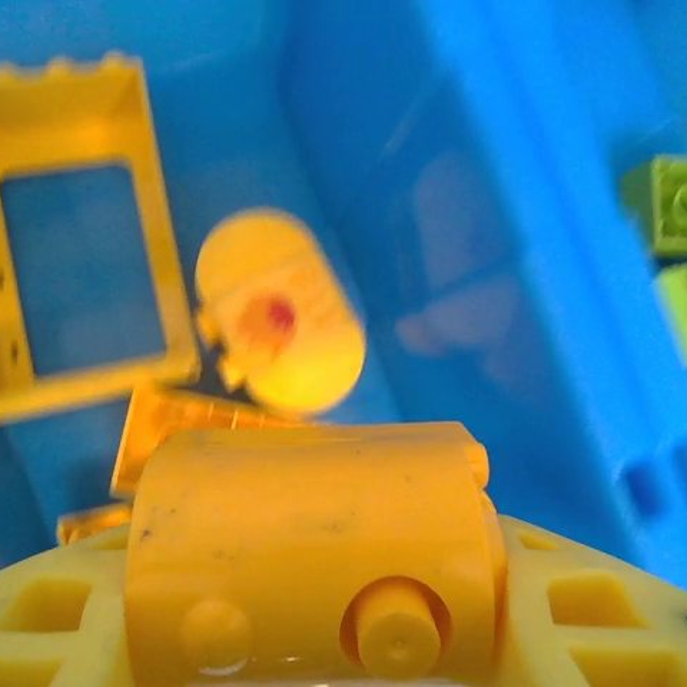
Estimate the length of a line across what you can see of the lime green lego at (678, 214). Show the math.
Physical span: about 3.5 cm
Edge pixels: (677, 156), (680, 256)
Span in pixels = sqrt((680 - 677)^2 + (256 - 156)^2) = 100 px
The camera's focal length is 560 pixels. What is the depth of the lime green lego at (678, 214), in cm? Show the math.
Depth = focal length * physical span / span in pixels = 560 * 3.5 / 100 = 19.6 cm
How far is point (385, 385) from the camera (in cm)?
20.0
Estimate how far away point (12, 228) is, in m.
0.19
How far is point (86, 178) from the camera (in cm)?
19.1
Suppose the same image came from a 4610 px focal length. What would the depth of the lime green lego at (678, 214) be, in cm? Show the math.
Depth = focal length * physical span / span in pixels = 4610 * 3.5 / 100 = 161.3 cm
